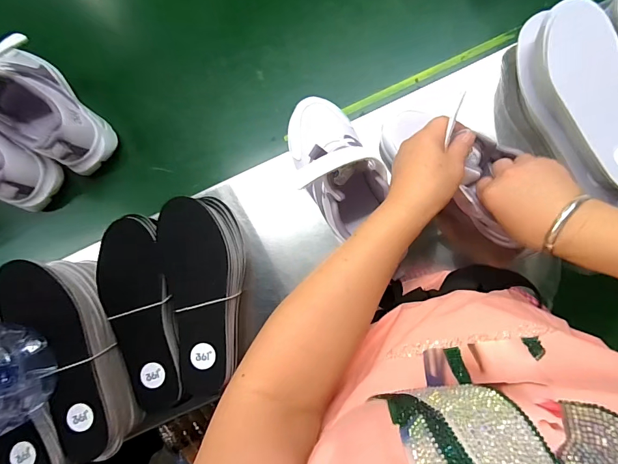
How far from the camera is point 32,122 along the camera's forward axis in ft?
1.630

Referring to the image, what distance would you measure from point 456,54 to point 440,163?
0.244 metres

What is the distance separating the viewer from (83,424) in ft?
1.290

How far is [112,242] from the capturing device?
0.433 meters

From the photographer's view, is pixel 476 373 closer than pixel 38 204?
Yes

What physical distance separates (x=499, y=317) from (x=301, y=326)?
14.3 centimetres

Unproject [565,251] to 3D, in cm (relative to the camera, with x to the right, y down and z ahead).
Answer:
(20.1, 1.5, 27.4)

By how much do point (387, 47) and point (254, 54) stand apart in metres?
0.171

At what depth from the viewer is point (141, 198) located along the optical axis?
0.520 m

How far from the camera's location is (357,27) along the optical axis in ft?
1.548

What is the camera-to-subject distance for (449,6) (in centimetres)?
45.7

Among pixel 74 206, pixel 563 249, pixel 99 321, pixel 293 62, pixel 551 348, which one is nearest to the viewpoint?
pixel 551 348

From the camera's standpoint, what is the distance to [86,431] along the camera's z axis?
0.392m

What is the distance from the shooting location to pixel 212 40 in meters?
0.487

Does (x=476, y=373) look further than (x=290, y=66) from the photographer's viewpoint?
No

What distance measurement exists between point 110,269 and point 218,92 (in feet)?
0.829

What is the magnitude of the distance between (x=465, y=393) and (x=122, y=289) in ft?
1.269

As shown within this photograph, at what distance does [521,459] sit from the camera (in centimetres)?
15.3

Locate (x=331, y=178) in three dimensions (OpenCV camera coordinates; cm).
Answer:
(2.2, -4.9, 34.3)

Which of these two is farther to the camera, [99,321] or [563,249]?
[99,321]

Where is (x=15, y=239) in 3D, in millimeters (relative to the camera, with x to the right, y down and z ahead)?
(-421, 11, 576)

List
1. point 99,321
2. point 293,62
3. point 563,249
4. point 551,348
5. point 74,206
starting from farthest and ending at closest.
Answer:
point 74,206
point 293,62
point 99,321
point 563,249
point 551,348

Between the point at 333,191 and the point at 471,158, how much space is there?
13.7 cm
